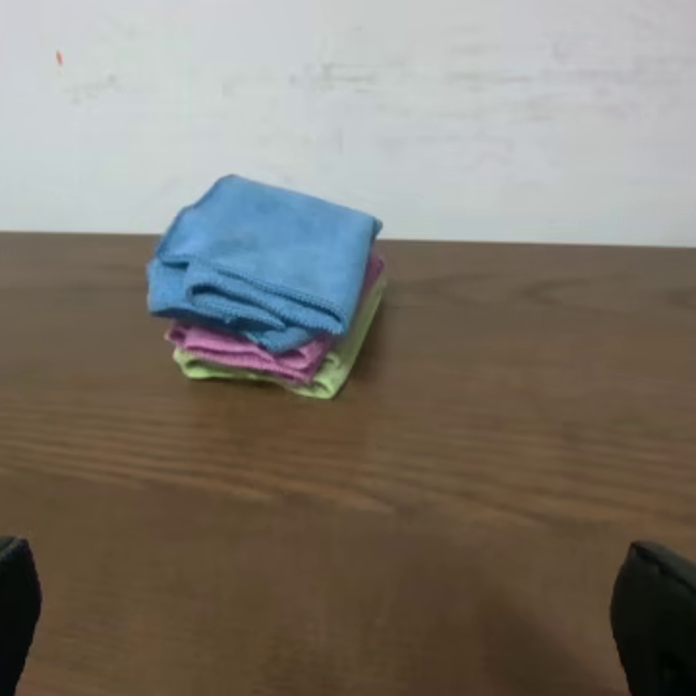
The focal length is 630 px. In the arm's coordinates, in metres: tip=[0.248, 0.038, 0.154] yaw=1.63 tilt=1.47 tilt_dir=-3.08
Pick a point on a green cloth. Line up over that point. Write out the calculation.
Green cloth: pixel (325, 385)
Where the gripper would land: below the image
Gap right in the image ≈ -0.002 m
Gap up in the image ≈ 0.265 m
Image right, in the arm's axes = (cos(yaw), sin(yaw)) = (cos(1.63), sin(1.63)) = (-0.059, 0.998)
Image up, in the arm's axes = (-sin(yaw), cos(yaw)) = (-0.998, -0.059)
Move = gap right × image right + gap up × image up = -0.002 × (-0.059, 0.998) + 0.265 × (-0.998, -0.059) = (-0.264, -0.018) m
New position = tip + move = (0.248, 0.038) + (-0.264, -0.018) = (-0.016, 0.020) m
Distance to move = √((-0.264)² + (-0.018)²) = 0.265 m
Lined up before moving (within 0.02 m)? 0.265 ≥ 0.02, so no
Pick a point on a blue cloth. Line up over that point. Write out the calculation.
Blue cloth: pixel (258, 267)
Where the gripper would land: below the image
Gap right in the image ≈ -0.040 m
Gap up in the image ≈ 0.283 m
Image right, in the arm's axes = (cos(yaw), sin(yaw)) = (cos(1.63), sin(1.63)) = (-0.059, 0.998)
Image up, in the arm's axes = (-sin(yaw), cos(yaw)) = (-0.998, -0.059)
Move = gap right × image right + gap up × image up = -0.040 × (-0.059, 0.998) + 0.283 × (-0.998, -0.059) = (-0.280, -0.057) m
New position = tip + move = (0.248, 0.038) + (-0.280, -0.057) = (-0.032, -0.019) m
Distance to move = √((-0.280)² + (-0.057)²) = 0.286 m
Lined up before moving (within 0.02 m)? 0.286 ≥ 0.02, so no
